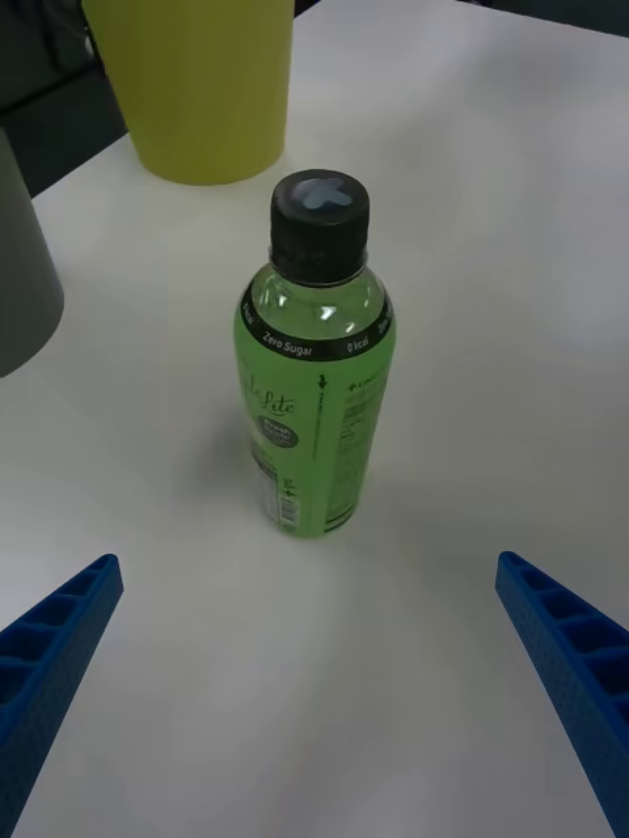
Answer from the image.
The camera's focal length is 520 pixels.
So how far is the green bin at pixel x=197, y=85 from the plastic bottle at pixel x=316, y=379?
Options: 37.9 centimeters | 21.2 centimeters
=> 37.9 centimeters
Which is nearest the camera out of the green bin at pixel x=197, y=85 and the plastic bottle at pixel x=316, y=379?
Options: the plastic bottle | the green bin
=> the plastic bottle
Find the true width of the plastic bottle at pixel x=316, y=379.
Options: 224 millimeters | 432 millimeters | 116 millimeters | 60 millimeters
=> 60 millimeters
